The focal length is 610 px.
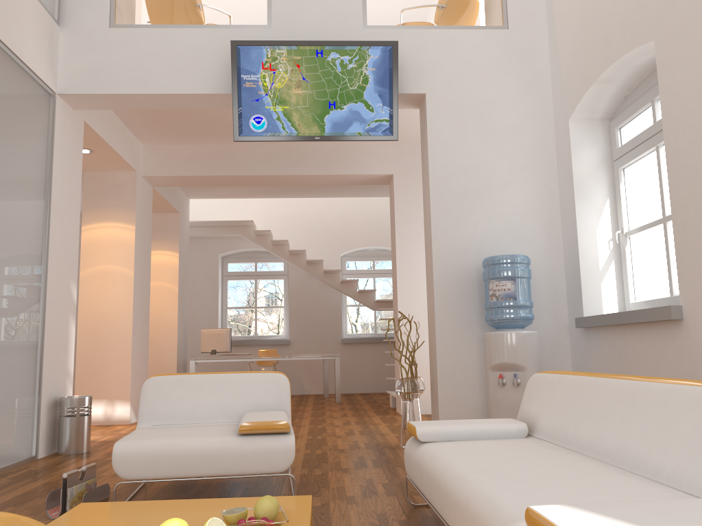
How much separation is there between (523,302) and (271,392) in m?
2.07

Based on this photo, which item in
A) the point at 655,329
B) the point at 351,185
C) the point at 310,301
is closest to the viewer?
the point at 655,329

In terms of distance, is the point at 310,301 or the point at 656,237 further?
the point at 310,301

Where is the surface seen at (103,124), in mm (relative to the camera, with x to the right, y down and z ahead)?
(-2547, -1431, 6266)

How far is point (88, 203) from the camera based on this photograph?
287 inches

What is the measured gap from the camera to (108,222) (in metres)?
7.27

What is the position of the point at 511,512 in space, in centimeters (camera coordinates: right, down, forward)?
(42, 66, 160)

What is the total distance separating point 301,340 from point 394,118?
22.4ft

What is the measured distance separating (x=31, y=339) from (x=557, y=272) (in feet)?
13.9

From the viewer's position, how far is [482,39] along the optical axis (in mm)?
5402

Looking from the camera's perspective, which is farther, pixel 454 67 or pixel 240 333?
pixel 240 333

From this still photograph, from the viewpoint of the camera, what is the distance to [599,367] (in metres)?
4.52

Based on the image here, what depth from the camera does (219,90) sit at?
17.1 feet

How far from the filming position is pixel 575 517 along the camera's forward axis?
1283 millimetres

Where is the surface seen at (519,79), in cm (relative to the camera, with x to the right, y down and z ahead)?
(149, -162, 537)

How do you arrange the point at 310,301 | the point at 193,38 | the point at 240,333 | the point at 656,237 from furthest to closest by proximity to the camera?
1. the point at 240,333
2. the point at 310,301
3. the point at 193,38
4. the point at 656,237

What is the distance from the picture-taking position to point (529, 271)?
15.5 feet

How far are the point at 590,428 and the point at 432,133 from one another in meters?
3.40

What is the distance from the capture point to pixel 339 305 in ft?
37.4

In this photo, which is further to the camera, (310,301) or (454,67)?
(310,301)

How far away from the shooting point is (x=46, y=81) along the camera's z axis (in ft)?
16.3

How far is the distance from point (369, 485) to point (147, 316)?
4.99 metres

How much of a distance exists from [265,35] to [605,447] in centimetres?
442
